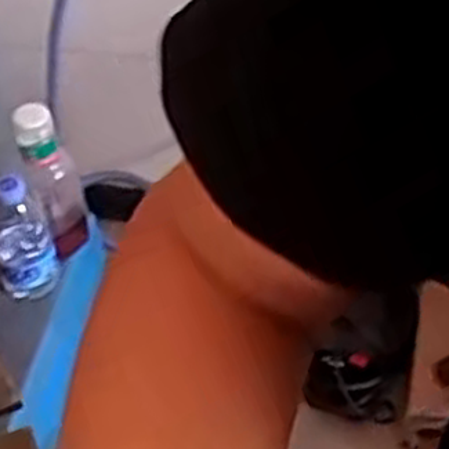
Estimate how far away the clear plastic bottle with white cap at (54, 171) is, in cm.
113.2
